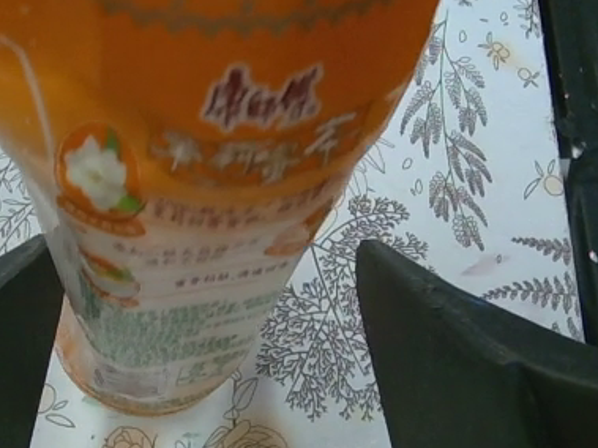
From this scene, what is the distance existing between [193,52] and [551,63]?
261mm

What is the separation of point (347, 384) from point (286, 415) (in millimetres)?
24

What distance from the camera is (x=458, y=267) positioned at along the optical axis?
0.789 feet

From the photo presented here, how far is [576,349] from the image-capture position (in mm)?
93

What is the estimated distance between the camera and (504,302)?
0.238 m

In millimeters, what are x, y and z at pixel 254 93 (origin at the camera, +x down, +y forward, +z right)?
(-13, 63, -5)

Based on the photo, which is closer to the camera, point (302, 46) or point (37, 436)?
point (302, 46)

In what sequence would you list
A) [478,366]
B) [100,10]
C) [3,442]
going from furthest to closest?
1. [3,442]
2. [478,366]
3. [100,10]

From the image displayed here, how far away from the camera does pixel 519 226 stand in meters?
0.250

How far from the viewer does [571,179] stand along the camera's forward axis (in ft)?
0.864

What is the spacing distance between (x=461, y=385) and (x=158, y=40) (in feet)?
0.244

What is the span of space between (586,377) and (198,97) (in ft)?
0.187

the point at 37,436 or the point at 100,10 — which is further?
the point at 37,436

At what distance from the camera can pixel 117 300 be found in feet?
0.351

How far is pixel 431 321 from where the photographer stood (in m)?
0.117

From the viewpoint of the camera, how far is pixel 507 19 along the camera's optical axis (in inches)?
11.22

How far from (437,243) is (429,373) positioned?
12.9 cm

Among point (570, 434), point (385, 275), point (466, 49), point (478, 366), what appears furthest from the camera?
point (466, 49)

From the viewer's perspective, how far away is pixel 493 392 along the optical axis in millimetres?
92

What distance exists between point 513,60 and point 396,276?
0.180 meters

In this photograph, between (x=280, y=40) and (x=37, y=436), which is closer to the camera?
(x=280, y=40)

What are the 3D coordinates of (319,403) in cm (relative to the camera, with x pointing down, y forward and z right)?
(6.0, 21.6, 0.6)

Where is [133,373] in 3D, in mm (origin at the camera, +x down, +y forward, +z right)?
(37, 154, -42)
